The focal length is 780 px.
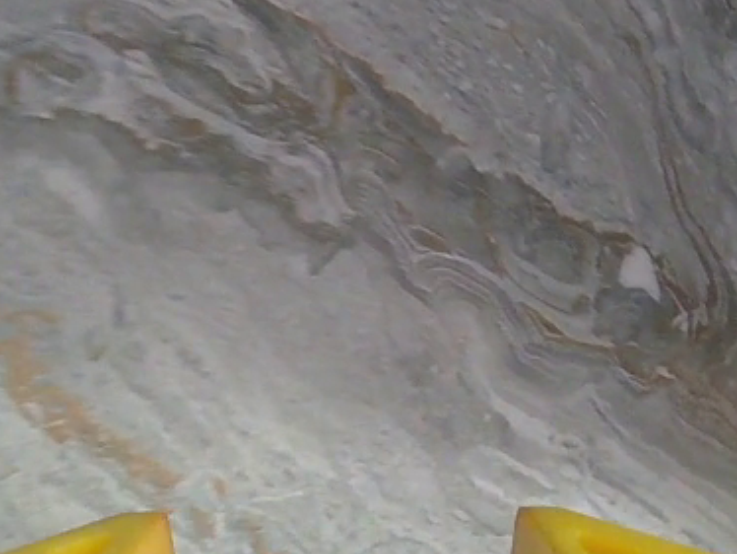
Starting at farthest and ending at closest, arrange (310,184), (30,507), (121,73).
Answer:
1. (310,184)
2. (121,73)
3. (30,507)

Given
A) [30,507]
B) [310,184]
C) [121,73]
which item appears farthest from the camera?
[310,184]

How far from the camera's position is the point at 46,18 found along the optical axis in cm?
18.8

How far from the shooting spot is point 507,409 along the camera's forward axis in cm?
24.8

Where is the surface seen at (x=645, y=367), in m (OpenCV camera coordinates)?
(0.099, 0.032, 0.283)

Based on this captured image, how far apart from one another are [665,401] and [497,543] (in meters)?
0.091

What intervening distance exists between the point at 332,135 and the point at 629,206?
0.126 metres

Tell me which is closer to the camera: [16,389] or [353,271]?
[16,389]

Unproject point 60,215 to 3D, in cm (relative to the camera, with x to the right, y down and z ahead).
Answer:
(-7.5, -1.5, 18.3)

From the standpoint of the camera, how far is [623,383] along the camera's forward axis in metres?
0.276

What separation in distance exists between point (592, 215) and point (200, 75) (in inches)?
5.85

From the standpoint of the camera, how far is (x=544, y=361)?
0.848ft

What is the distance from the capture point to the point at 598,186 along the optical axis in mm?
283

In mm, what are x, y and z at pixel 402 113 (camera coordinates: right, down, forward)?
(11, -51, 241)

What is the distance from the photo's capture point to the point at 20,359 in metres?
0.175

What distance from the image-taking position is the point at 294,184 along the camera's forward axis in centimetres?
21.8

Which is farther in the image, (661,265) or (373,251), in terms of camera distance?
(661,265)

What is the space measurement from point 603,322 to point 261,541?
0.471 ft

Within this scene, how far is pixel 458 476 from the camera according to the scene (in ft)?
0.769

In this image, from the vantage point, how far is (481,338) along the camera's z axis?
0.808 feet

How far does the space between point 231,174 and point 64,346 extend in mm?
63

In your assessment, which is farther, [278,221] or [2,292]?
[278,221]
